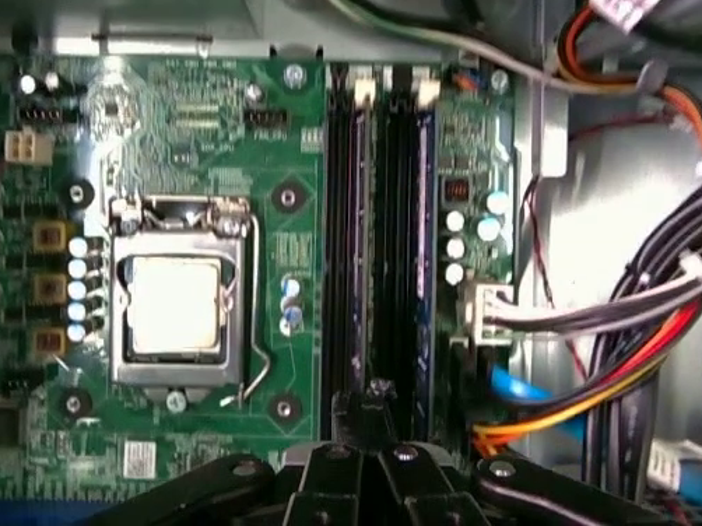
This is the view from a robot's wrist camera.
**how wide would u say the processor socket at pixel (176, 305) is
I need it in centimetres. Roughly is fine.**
3 centimetres.

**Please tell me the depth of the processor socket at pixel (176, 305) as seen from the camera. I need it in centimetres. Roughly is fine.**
19 centimetres.

